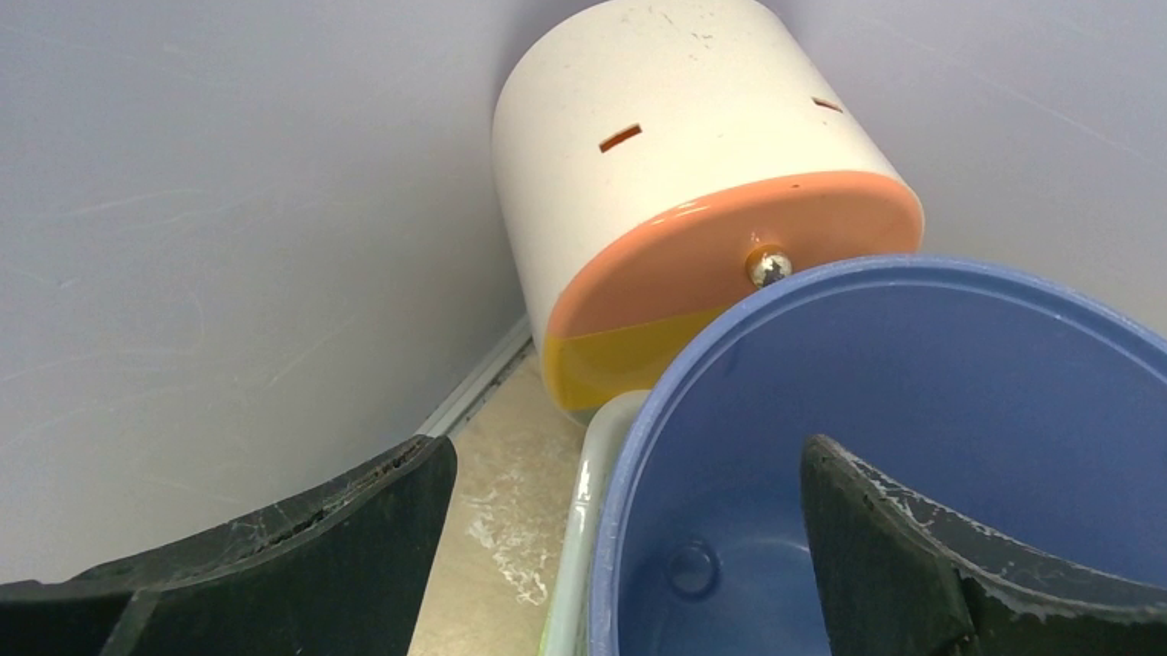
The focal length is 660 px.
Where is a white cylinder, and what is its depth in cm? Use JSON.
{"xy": [689, 165], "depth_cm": 30.3}
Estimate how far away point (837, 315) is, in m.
0.251
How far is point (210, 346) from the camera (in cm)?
31.7
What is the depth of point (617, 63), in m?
0.348
